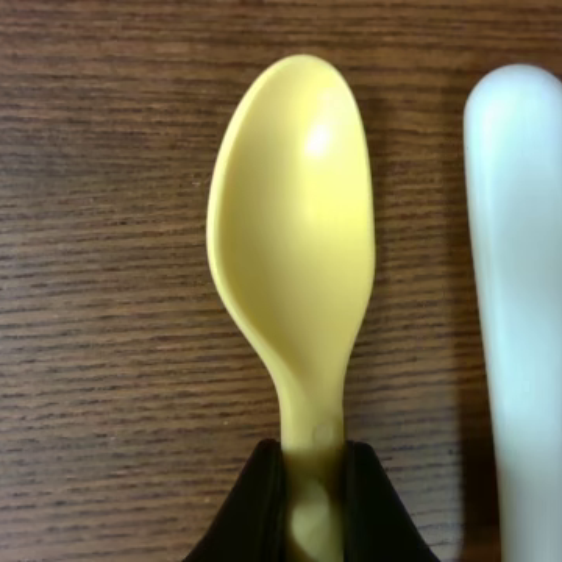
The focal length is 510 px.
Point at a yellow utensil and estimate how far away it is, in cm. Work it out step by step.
Location: (291, 242)
Endpoints: (227, 308), (366, 308)
Size in the image = 366 - 227 = 139 px
Physical size ~ 2.5 cm
Distance from the camera = focal length * physical size / size in the image = 510 * 2.5 / 139 = 9.2 cm
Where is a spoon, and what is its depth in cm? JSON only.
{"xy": [520, 127], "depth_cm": 9.5}
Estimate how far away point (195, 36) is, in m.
0.100
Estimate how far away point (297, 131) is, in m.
0.092
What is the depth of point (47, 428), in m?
0.098
